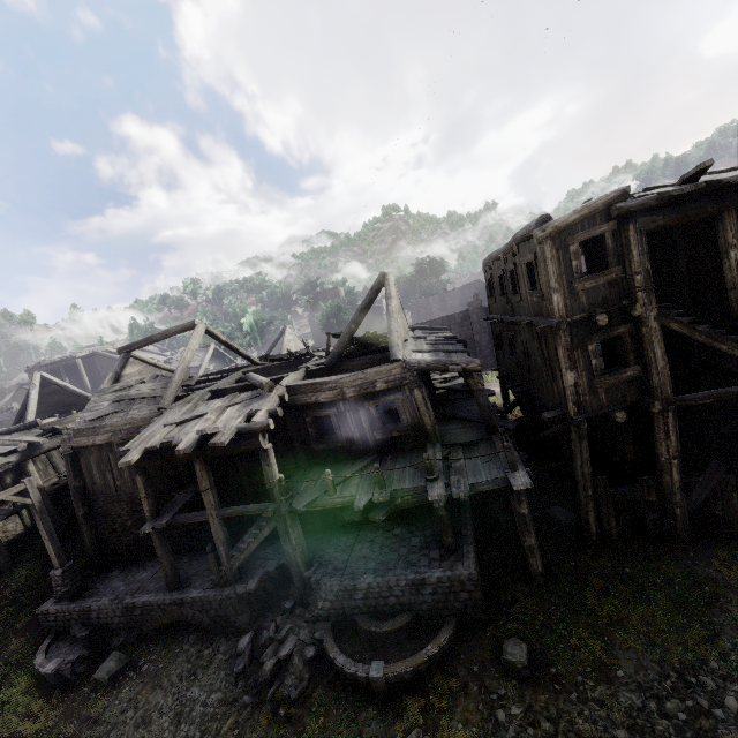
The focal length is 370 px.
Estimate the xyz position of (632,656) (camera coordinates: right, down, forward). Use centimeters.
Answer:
(610, 666, 854)

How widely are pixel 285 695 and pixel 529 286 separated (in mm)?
13719

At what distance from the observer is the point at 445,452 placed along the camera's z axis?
1198cm

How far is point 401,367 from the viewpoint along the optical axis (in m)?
12.4

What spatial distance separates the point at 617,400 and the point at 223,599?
1341 cm

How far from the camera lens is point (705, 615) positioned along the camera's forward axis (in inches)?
352

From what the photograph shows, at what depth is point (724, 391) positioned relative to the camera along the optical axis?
10055 mm

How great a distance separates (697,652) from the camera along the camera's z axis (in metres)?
8.20

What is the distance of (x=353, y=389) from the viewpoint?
1270 cm

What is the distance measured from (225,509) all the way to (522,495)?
907cm

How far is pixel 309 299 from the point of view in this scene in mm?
59750

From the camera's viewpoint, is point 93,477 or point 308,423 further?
point 93,477

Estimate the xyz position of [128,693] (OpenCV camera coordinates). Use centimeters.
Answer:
(-715, 966, 1098)

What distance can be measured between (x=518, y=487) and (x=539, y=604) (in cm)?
360

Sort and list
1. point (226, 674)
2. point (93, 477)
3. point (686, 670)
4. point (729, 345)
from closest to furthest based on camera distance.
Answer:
point (686, 670) < point (729, 345) < point (226, 674) < point (93, 477)

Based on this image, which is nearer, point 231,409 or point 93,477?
point 231,409

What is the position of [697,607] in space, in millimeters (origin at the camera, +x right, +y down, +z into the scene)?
(8085, 5868, 9094)

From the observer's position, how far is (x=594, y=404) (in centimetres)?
1069

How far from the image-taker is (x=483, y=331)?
3231 cm

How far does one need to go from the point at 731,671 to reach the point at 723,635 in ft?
2.56

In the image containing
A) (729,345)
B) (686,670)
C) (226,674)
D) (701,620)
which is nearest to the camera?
(686,670)

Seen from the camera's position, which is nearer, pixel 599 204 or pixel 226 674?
pixel 599 204

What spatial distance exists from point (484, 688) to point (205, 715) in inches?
291
